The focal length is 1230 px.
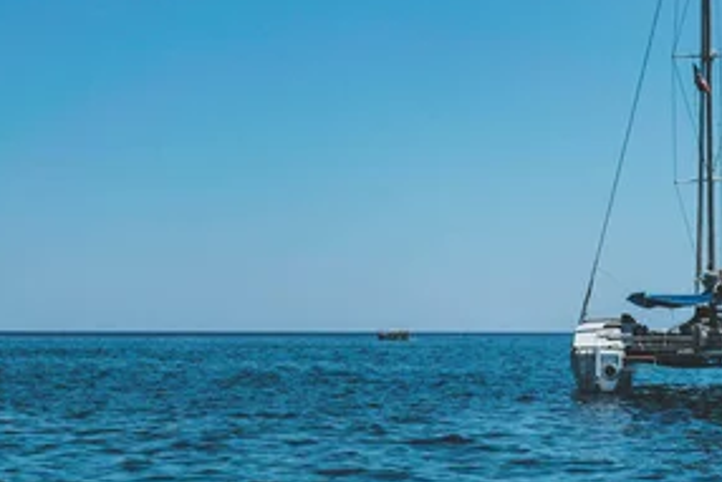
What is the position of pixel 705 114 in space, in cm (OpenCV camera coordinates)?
(1173, -432, 4367)

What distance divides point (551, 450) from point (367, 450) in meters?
3.59

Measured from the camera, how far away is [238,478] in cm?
1918

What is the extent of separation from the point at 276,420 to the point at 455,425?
16.3ft

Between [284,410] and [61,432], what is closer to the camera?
[61,432]

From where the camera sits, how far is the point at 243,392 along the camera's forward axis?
50.5 meters

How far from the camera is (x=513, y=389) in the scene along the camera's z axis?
172ft

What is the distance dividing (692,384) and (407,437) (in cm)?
2419

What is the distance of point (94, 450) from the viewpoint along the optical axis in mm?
24084

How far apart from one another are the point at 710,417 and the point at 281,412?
12191 millimetres

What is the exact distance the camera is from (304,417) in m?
34.8

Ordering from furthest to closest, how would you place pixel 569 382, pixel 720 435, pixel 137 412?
pixel 569 382 > pixel 137 412 > pixel 720 435

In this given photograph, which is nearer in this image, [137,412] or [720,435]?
[720,435]

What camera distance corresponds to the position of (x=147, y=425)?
31348 mm

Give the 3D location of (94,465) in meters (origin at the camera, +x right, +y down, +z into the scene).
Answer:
(-4.62, 3.91, 21.04)

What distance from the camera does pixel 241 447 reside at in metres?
24.7

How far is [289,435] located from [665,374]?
110ft

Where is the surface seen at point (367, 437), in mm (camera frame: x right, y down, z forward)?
(123, 4384, 27536)

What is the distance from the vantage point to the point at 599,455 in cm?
2316

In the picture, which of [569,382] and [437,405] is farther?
[569,382]

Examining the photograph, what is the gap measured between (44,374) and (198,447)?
48.1 m

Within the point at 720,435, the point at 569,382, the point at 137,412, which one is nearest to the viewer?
the point at 720,435

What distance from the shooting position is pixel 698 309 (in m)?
40.3
